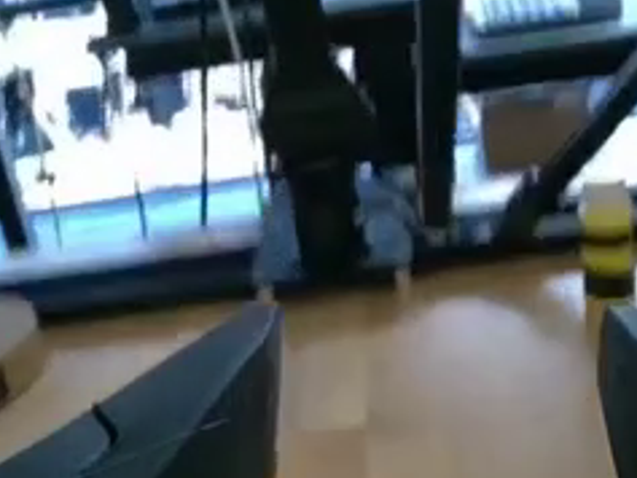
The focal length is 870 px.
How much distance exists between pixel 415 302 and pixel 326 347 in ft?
0.264

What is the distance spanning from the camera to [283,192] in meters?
0.743

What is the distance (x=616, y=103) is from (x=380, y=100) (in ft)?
1.601

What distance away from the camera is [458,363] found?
1.809ft

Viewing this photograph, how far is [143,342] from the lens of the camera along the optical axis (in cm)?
65.7

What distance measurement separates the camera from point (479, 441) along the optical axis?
477 mm

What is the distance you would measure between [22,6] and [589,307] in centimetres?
323.7

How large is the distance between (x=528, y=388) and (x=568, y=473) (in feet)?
0.257

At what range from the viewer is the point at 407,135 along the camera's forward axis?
1103 mm

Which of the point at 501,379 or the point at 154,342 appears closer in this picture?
the point at 501,379

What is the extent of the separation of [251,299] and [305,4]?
0.775ft

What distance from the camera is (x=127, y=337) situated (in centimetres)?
67.1

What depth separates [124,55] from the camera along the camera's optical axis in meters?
1.131

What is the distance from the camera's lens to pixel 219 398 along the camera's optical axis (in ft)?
0.257

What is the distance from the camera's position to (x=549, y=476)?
0.442 meters

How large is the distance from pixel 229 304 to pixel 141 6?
0.652 meters

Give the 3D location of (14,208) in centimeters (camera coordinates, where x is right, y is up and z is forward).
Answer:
(-79.7, 8.4, 232.7)

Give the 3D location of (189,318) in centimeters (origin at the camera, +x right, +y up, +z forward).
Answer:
(-9.8, -6.0, 68.2)

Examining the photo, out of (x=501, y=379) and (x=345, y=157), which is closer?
(x=501, y=379)

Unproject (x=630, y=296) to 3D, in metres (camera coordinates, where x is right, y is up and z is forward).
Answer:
(0.207, -0.038, 0.569)
